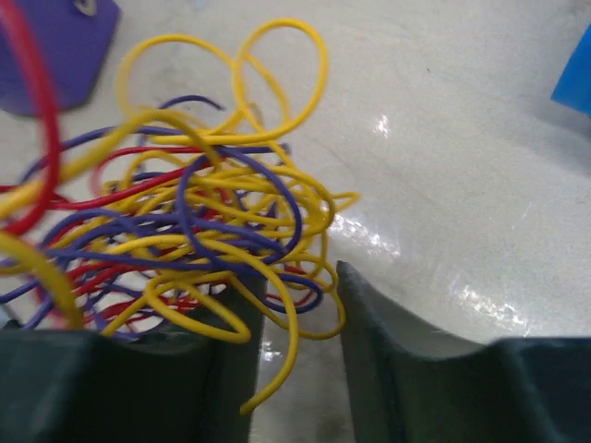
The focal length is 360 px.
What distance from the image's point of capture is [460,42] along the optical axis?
7.75 inches

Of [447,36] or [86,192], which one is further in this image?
[86,192]

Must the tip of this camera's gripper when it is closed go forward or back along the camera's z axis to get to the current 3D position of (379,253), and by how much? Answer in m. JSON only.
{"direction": "forward", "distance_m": 0.024}

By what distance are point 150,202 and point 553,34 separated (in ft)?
0.68

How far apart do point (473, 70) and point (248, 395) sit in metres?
0.19

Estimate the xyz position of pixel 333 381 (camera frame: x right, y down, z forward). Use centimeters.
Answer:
(1.4, 6.9, 16.1)

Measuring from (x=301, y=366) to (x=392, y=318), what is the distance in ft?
0.30

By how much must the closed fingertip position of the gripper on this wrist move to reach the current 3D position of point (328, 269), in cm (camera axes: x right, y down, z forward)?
(1.3, 0.1, 1.9)

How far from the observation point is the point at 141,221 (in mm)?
108

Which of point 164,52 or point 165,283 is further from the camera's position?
point 164,52

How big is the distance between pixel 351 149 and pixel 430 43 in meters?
0.08

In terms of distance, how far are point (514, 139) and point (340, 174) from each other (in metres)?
0.09

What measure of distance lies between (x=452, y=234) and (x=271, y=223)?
93mm

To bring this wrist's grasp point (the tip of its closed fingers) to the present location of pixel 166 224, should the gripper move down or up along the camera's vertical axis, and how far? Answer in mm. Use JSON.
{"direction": "up", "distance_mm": 19}

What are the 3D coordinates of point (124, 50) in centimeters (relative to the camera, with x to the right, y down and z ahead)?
(-14.2, -14.0, 28.5)

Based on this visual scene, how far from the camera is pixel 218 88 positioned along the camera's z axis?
0.789 ft

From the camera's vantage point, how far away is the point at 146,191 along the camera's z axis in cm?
11.6

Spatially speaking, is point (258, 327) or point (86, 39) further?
point (86, 39)

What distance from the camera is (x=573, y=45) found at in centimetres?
17.7

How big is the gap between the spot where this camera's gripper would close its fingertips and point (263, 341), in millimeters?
49

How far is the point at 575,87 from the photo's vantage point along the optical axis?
0.14 meters

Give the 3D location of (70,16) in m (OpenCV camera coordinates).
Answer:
(-0.169, -0.154, 0.261)

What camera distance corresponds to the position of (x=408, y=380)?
0.05 m

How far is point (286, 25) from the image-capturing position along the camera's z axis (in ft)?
0.77

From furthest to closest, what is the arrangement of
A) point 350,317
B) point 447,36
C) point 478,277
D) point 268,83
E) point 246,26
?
point 246,26, point 268,83, point 447,36, point 478,277, point 350,317

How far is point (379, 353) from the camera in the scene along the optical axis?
6.6 cm

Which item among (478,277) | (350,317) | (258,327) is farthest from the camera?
(478,277)
